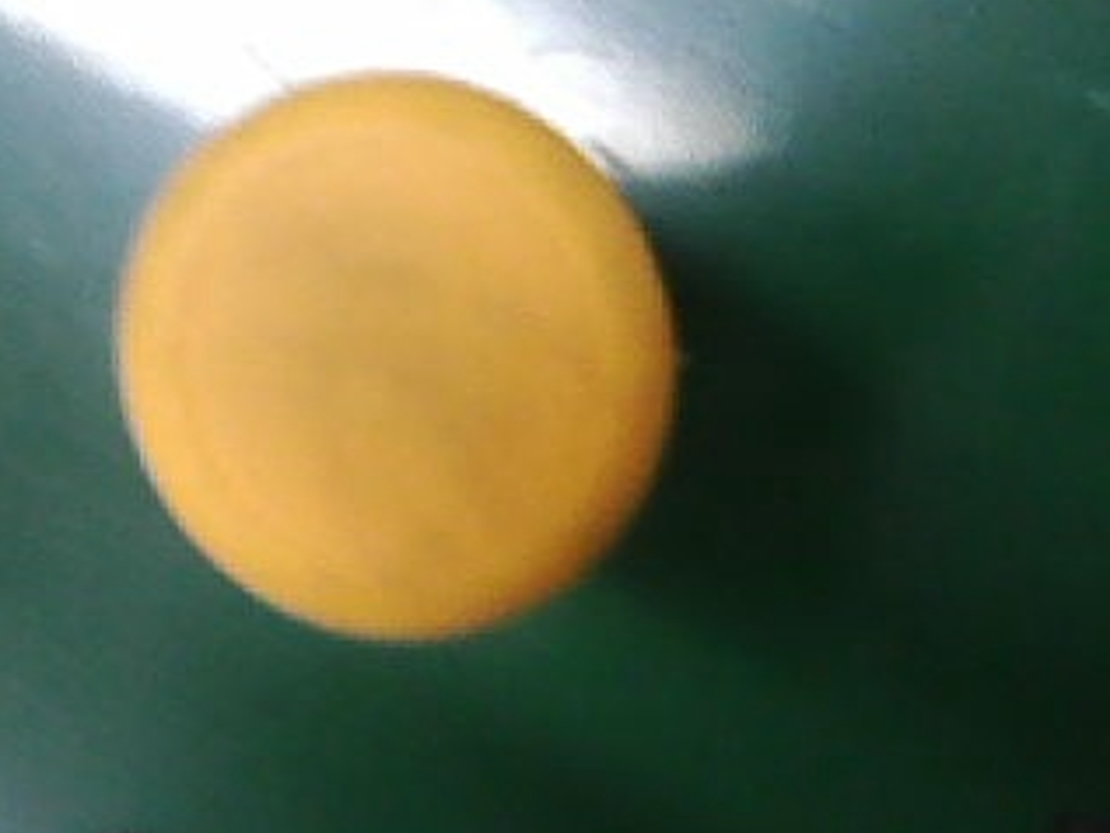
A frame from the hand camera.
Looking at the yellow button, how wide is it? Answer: about 1.5 inches
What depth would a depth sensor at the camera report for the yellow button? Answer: about 4.6 inches
